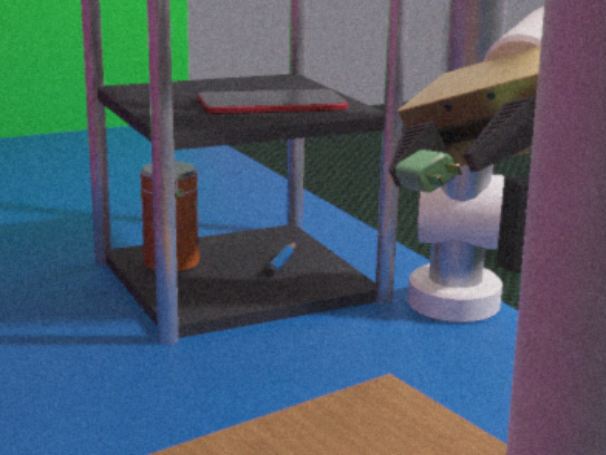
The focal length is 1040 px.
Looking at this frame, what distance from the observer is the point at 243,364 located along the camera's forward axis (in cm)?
105.7

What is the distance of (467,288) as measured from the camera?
45.82 inches

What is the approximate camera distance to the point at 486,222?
1.122 meters

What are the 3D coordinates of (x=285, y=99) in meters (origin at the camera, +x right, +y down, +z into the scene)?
(-0.020, -0.142, 1.165)

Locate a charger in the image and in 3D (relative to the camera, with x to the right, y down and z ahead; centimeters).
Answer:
[427, 171], at (7.1, -3.2, 58.7)

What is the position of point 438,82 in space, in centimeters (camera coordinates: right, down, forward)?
(9.0, -9.6, 68.8)

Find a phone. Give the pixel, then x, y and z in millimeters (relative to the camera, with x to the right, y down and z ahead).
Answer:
(271, 101), at (-35, -139, 1156)

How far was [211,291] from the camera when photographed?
1.194 meters

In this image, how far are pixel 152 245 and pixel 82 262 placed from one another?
12.9 centimetres

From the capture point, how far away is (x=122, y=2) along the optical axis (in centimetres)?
189.2

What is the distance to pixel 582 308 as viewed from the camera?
1.374 ft

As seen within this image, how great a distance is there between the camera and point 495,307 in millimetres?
1171

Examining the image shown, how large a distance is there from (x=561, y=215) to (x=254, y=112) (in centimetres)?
75.0

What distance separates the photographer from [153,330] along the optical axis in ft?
3.706

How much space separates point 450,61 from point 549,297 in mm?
670

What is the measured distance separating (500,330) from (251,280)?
11.67 inches
